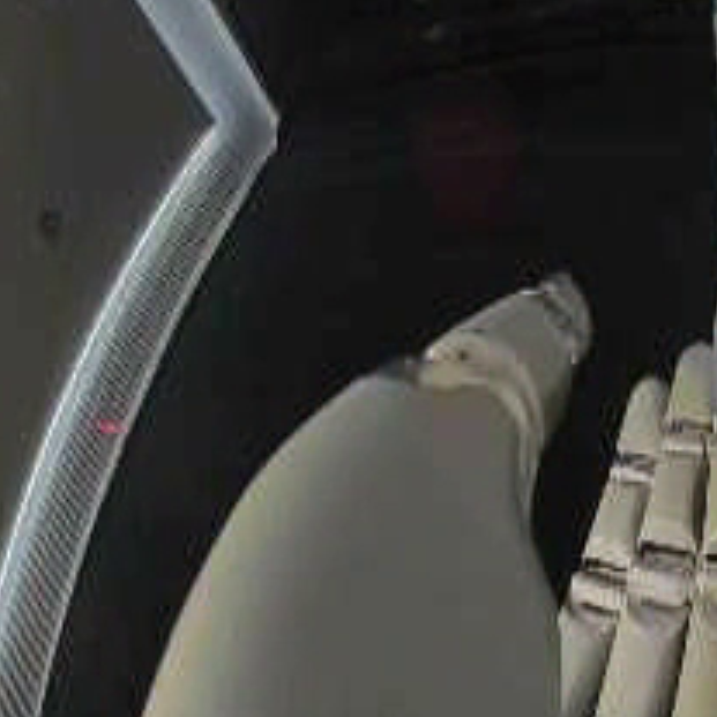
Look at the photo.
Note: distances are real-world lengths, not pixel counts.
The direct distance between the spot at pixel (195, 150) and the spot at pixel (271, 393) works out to 83 centimeters.
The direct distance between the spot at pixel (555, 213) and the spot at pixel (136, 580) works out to 105 centimeters.
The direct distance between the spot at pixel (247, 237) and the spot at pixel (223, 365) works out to 40 centimeters.
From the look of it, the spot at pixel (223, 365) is 113 centimeters from the camera.
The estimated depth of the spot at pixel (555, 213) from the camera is 86 centimeters.
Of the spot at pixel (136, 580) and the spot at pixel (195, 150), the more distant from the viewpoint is the spot at pixel (195, 150).
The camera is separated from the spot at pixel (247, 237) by 141 centimeters.
